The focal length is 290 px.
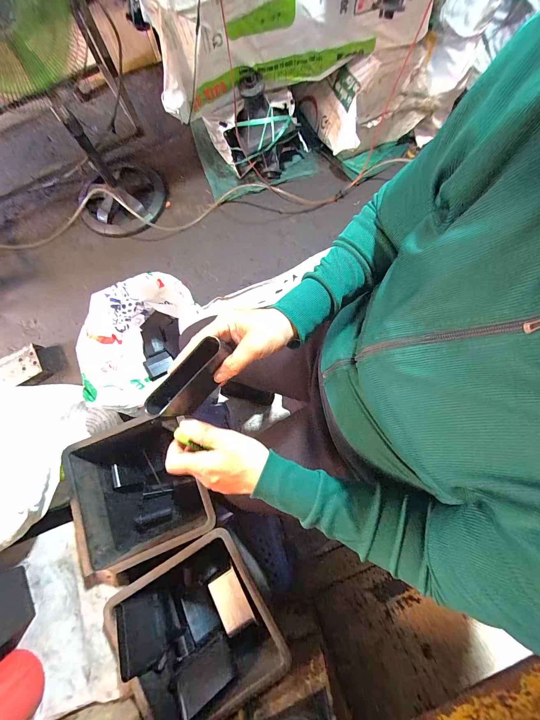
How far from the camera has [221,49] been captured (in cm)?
94.5

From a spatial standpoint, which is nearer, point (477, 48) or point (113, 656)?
point (113, 656)

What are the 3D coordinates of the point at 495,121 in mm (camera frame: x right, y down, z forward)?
(138, -146, 176)

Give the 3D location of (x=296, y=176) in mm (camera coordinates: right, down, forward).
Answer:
(124, -841, 1324)

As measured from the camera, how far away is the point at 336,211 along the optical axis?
4.410 feet

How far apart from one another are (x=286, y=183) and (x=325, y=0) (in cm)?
52.3

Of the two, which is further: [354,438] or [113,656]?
[113,656]

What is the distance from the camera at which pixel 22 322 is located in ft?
4.03

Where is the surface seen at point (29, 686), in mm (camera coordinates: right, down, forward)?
(-433, 590, 520)

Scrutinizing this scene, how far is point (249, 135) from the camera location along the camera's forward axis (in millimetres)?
1156

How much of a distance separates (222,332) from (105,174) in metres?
1.33

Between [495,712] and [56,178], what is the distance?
76.47 inches

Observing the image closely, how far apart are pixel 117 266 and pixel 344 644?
1513mm

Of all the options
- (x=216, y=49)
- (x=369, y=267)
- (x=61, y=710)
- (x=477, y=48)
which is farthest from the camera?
(x=477, y=48)

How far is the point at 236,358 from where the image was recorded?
31.2 cm

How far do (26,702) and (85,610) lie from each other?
136mm

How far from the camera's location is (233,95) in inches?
45.91

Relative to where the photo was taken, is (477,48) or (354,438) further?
(477,48)

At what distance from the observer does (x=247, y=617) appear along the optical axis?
22.13 inches

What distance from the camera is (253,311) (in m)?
0.33

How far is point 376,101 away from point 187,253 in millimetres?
975

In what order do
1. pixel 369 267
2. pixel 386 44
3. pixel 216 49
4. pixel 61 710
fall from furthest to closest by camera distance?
pixel 386 44, pixel 216 49, pixel 61 710, pixel 369 267

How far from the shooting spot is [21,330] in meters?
1.21
